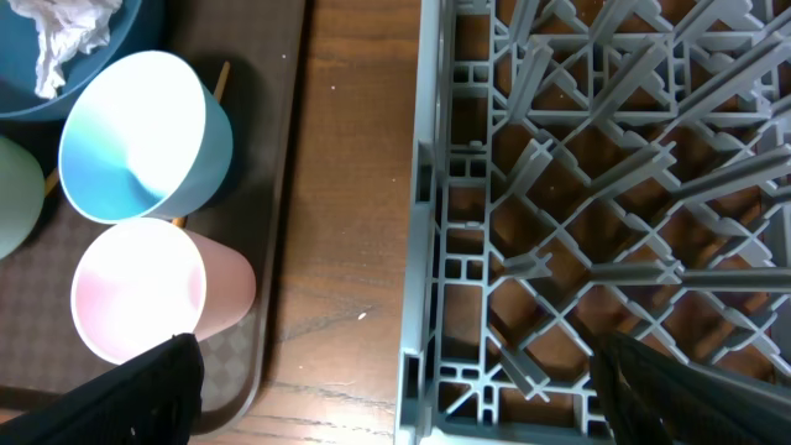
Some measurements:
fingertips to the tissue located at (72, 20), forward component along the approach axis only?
273 millimeters along the approach axis.
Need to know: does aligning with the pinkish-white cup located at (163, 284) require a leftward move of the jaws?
yes
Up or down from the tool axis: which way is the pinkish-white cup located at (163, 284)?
Go down.
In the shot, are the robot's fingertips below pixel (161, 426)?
No.
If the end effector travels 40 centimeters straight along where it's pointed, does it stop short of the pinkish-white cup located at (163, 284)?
no
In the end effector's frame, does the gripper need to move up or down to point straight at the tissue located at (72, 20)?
Go up.
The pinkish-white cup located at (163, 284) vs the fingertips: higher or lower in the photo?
The pinkish-white cup located at (163, 284) is higher in the photo.
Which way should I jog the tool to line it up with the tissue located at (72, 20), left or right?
It's left for the tissue located at (72, 20).
